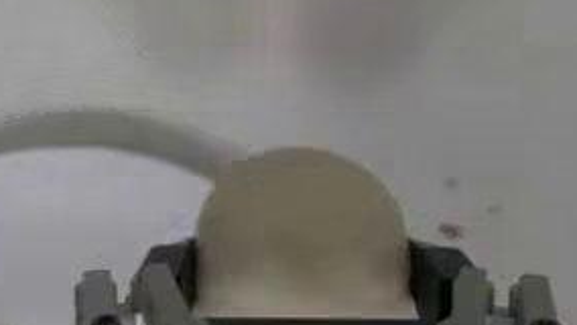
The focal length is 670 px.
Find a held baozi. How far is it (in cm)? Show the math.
Location: (301, 226)
Edges: (196, 232), (407, 232)
Span in the image = 407 - 196 = 211 px
True span ~ 7.1 cm
Distance from the camera = focal length * true span / span in the image = 670 * 7.1 / 211 = 22.5 cm
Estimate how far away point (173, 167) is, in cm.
36.8
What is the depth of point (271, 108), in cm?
41.2
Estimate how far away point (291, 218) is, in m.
0.214
